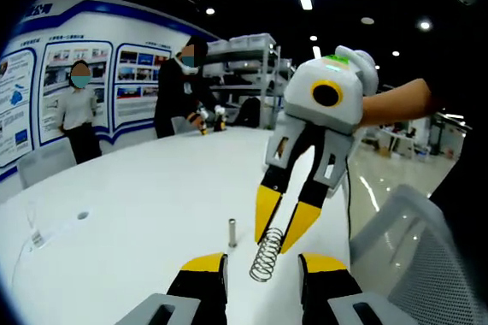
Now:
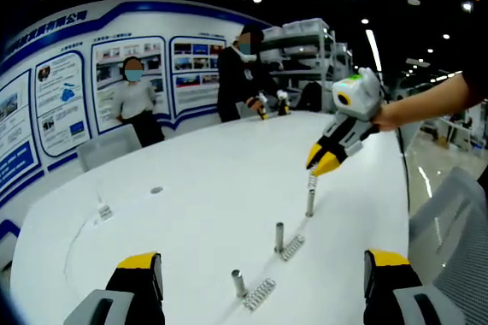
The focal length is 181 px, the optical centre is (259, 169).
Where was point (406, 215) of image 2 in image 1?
[346, 235]
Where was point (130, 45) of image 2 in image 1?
[80, 49]
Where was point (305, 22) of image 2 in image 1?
[253, 37]
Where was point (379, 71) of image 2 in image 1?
hidden
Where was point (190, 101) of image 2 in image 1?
[129, 114]
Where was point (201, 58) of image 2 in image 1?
[144, 69]
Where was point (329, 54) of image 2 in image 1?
[272, 69]
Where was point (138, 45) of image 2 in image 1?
[87, 50]
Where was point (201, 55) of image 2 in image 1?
[145, 65]
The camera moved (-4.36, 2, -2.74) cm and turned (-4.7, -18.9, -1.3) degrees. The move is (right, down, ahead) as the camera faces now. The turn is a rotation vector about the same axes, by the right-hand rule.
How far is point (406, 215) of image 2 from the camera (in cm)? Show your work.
Same point in image 1: (346, 235)
Lens distortion: too large to triangulate
Depth by eye ≈ 29.8 cm
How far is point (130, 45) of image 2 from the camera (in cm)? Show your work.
Same point in image 1: (80, 49)
Lens distortion: too large to triangulate
Depth by eye ≈ 126.7 cm
